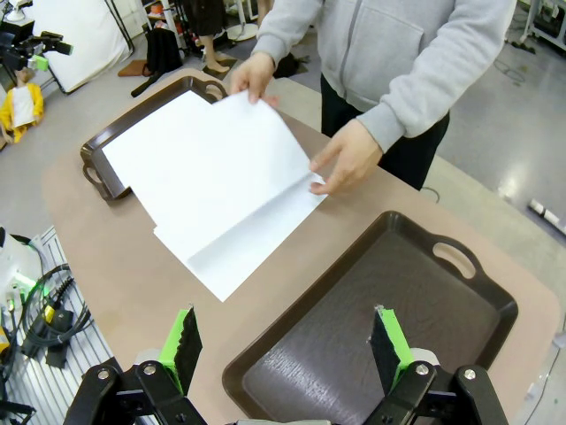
How far is the point at [285, 104] to the point at [49, 163]? I need it in inches. Round it. Digits only.
Answer:
84
How far is the point at [368, 361] to the point at [328, 119]? I need it in inches. Round it. Digits only.
Answer:
26
How far is the point at [241, 186] to the point at [447, 170]? I need it in inches. Round it. Digits only.
Answer:
63
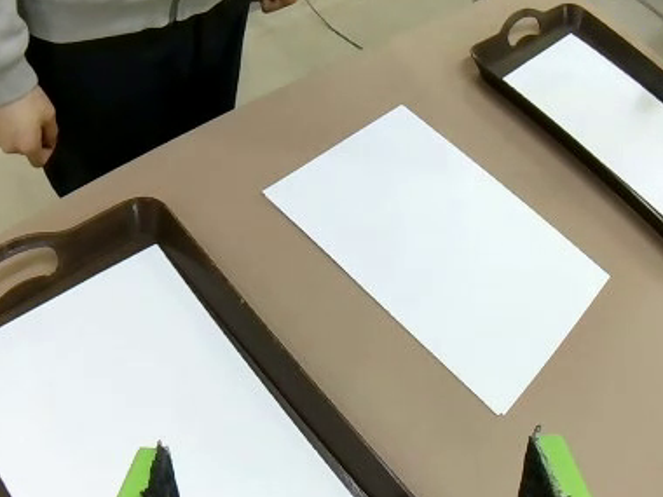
How far is the point at [269, 98] to the point at [367, 25]? I need it in inches. Round it. Digits only.
Answer:
71
How far is the point at [437, 4] to the point at [367, 140]? I need it in inches. Round it. Digits only.
Answer:
82
How far is the point at [372, 21] to the point at [177, 436]? I need it in inches. Round it. Digits only.
Answer:
85
